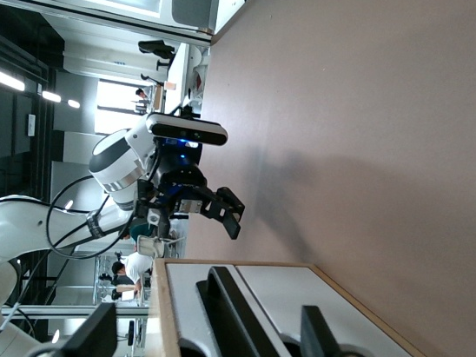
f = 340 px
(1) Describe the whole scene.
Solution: The view is turned on its side and shows a white robot arm with a black gripper and loose black cables in an indoor workspace. A large plain brownish surface fills the right side, and a white panel with a wood-coloured edge sits at the bottom behind dark gripper parts. People, bright windows and ceiling lights can be seen in the background.
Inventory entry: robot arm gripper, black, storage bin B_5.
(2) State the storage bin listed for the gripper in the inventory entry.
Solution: The gripper is listed under storage bin B_5.
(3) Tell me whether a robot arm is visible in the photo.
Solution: Yes, a white and black robot arm is visible.
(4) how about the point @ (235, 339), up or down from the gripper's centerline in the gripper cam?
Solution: down
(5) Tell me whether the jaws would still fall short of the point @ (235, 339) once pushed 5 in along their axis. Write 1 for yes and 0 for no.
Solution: 0
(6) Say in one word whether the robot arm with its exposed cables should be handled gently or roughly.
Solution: Gently
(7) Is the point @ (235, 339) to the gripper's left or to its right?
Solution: right
